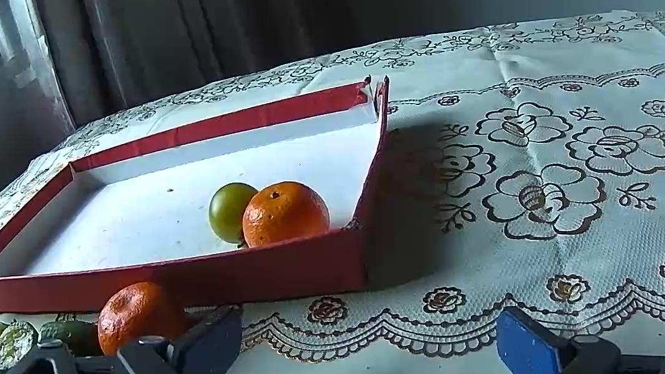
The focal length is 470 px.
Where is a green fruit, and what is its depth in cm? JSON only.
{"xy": [226, 207], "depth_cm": 25.1}
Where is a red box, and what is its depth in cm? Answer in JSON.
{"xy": [99, 229], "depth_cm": 32.5}
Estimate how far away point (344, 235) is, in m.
0.193
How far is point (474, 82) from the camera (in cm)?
40.3
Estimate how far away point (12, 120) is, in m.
0.753
